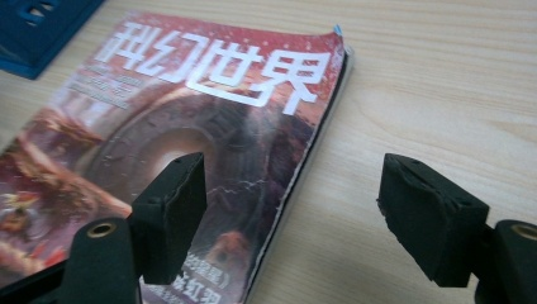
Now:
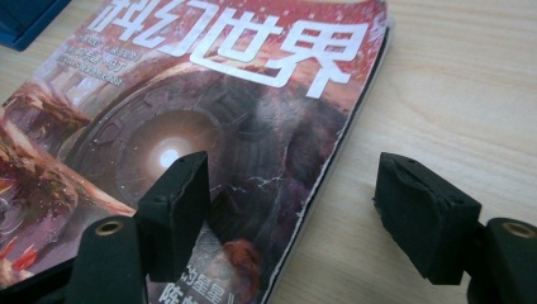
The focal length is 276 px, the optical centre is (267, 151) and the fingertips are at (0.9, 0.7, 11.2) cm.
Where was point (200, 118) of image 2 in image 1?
[197, 134]
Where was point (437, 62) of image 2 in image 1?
[390, 81]
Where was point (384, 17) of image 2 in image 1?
[341, 47]
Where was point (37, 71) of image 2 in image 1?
[51, 98]
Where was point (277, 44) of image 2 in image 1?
[259, 71]
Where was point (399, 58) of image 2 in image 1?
[360, 78]
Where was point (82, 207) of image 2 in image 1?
[100, 212]
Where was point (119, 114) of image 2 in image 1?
[128, 133]
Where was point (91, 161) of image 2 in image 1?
[106, 174]
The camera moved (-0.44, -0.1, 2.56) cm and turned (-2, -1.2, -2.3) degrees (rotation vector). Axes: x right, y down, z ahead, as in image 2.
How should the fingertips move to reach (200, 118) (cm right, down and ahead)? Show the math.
Same point in image 1: (197, 134)
Lens distortion: small
With the camera's turn undone = (197, 134) rotated by (2, 1.2, 2.3) degrees = (204, 122)
Disparity in x = 204 − 200 = 4 px, too small to triangulate
Depth ≈ 12.7 cm
Right of the camera = (x − centre x) × depth ÷ focal length = (200 − 267) × 12.7 ÷ 276 = -3.1 cm
Down from the camera = (y − centre y) × depth ÷ focal length = (118 − 151) × 12.7 ÷ 276 = -1.5 cm
From the fingertips = (right, down, depth) − fingertips = (-3.1, -1.5, 12.7) − (0.9, 0.7, 11.2) = (-4.0, -2.2, 1.5) cm
Between the fingers? no
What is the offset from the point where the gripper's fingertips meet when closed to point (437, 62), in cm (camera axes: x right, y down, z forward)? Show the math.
Same point in image 1: (390, 81)
Lens distortion: small
With the camera's turn undone = (390, 81) rotated by (2, 1.2, 2.3) degrees = (401, 75)
Disparity in x = 401 − 437 = -36 px
Pixels from centre = 401 − 267 = 134 px
Depth = (focal length × move right − pixels from centre × move ahead) ÷ disparity = (276 × (-0.44) − 134 × 2.56) ÷ (-36) = (-121.44 − 343.04) ÷ (-36) = -464.48 ÷ (-36) = 12.9 cm
Right of the camera = (x − centre x) × depth ÷ focal length = (437 − 267) × 12.9 ÷ 276 = 7.9 cm
Down from the camera = (y − centre y) × depth ÷ focal length = (62 − 151) × 12.9 ÷ 276 = -4.2 cm
From the fingertips = (right, down, depth) − fingertips = (7.9, -4.2, 12.9) − (0.9, 0.7, 11.2) = (7.0, -4.9, 1.7) cm
Between the fingers? no
